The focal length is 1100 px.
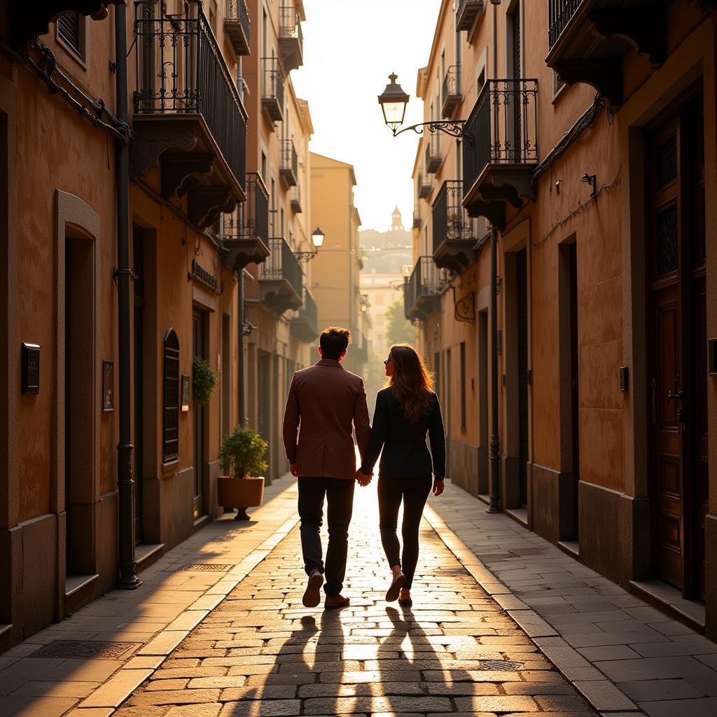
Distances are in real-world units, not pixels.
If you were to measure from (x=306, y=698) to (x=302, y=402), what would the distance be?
3.07 metres

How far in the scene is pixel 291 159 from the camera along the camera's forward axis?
2861 centimetres

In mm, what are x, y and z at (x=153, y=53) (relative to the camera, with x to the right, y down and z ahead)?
(-2135, -3178, 11430)

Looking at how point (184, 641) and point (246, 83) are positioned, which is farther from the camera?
point (246, 83)

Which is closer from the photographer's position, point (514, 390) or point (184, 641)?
point (184, 641)

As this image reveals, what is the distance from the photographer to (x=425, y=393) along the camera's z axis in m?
8.27

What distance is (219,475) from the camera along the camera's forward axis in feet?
53.1

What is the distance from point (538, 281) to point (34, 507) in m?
7.60

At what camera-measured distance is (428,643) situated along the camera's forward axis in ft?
21.7

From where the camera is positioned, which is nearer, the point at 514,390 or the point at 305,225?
the point at 514,390

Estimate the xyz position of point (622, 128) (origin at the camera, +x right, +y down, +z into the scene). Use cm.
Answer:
(215, -187, 892)

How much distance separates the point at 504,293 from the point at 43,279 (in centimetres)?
943

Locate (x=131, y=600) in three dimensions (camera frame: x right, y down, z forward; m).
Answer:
(-1.80, 1.91, 8.68)

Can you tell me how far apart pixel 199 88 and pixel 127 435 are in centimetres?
372

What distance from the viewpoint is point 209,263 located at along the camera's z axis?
15633 mm

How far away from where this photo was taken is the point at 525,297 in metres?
15.5

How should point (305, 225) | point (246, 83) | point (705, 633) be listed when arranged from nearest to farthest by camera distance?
point (705, 633) → point (246, 83) → point (305, 225)

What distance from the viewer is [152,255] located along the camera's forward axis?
1155 cm

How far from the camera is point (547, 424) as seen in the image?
1255cm

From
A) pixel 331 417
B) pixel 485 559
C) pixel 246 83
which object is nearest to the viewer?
pixel 331 417

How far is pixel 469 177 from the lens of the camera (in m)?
16.4

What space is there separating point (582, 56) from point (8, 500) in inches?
221

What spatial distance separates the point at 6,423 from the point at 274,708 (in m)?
2.68
